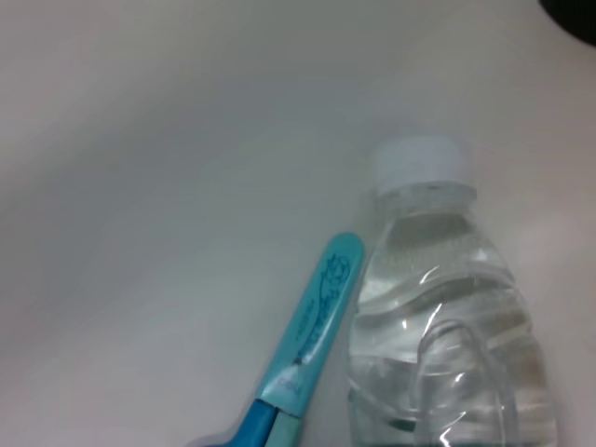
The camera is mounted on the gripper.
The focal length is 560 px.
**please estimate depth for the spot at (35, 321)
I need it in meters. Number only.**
0.218

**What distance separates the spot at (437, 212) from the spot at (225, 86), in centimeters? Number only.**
10.3

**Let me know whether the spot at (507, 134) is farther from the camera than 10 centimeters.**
yep

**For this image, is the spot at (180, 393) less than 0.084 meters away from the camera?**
nope

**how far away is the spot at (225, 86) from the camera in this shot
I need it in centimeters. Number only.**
23.9

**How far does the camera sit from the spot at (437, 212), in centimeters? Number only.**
21.3

